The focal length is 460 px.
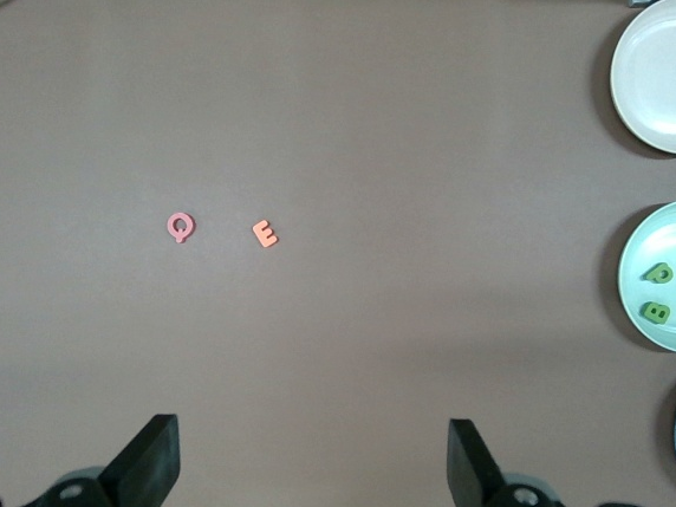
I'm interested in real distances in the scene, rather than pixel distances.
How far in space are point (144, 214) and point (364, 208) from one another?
28.6 cm

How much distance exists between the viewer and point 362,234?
598mm

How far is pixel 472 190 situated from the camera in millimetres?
598

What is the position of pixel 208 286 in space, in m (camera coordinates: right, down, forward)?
(-0.169, 0.044, 0.599)

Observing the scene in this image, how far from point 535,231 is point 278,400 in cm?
40.5

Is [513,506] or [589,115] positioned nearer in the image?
[513,506]

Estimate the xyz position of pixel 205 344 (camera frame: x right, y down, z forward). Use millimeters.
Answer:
(-174, 120, 598)

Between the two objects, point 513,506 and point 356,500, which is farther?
point 356,500

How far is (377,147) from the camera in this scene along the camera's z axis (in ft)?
1.97

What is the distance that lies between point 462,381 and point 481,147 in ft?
1.01

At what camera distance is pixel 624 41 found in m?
0.58

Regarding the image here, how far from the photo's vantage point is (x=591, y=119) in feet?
1.96

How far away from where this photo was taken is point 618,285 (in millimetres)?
570

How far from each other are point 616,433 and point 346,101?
566 mm

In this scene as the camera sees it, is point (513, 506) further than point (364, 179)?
No

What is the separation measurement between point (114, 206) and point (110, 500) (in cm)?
56.0

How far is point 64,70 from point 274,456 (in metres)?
0.57

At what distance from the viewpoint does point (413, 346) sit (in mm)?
597

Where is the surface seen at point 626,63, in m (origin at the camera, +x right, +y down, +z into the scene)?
(0.371, -0.244, 0.587)

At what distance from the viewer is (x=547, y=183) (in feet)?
1.96

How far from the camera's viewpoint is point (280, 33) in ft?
1.97
